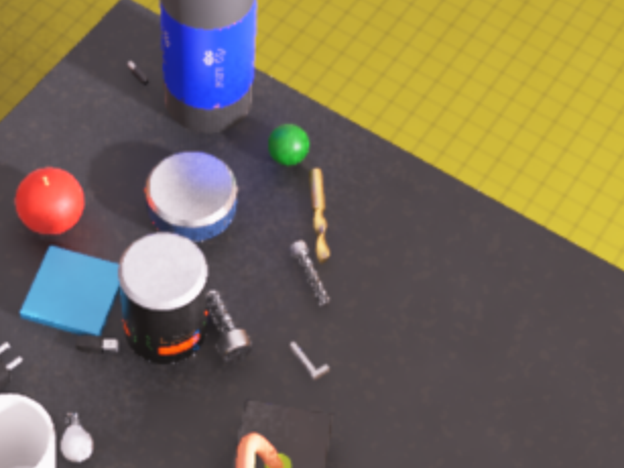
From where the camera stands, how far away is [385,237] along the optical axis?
1311 mm

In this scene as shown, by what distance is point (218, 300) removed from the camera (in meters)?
1.239

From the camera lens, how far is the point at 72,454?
115.4cm

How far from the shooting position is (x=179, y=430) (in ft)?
3.913

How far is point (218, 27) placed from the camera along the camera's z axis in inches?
48.49

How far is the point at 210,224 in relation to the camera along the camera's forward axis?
1273 millimetres

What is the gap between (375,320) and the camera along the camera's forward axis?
126.2 centimetres

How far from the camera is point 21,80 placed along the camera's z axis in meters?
2.402

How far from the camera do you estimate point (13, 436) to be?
112.3 centimetres
